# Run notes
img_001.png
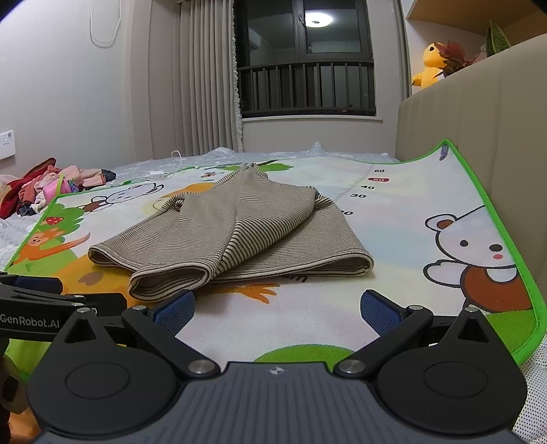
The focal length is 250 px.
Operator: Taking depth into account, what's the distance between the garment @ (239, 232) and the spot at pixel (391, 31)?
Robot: roughly 2.397 m
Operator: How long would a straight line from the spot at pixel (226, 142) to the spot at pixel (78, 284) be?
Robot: That's roughly 2.299 m.
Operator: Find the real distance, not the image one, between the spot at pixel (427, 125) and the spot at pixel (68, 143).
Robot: roughly 2.038 m
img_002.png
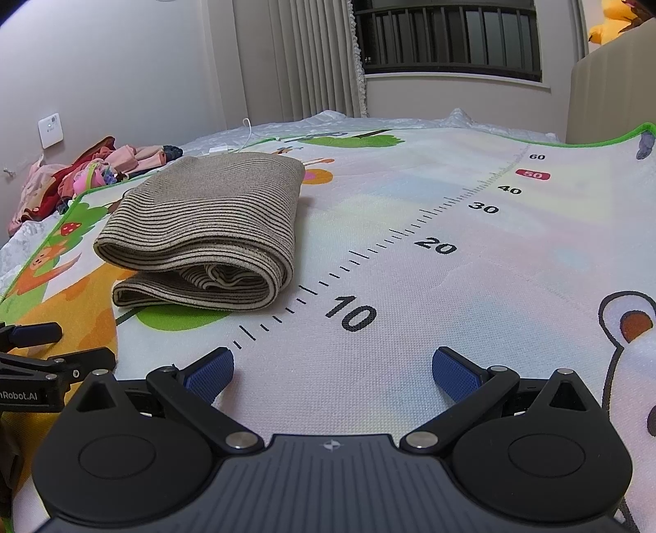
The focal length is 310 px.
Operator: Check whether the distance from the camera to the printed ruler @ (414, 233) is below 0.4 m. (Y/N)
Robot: Y.
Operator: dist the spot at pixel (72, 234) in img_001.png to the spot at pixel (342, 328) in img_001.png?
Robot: Around 0.507 m.
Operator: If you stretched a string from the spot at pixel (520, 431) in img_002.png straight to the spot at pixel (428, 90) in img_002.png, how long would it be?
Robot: Approximately 2.191 m.
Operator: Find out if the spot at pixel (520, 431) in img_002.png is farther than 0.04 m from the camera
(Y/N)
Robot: Y.
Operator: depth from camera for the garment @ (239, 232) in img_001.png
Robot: 0.240 m or so.
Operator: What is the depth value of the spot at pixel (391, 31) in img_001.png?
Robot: 1.526 m, roughly.
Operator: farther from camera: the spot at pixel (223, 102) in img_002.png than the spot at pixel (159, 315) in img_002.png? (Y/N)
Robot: Y.
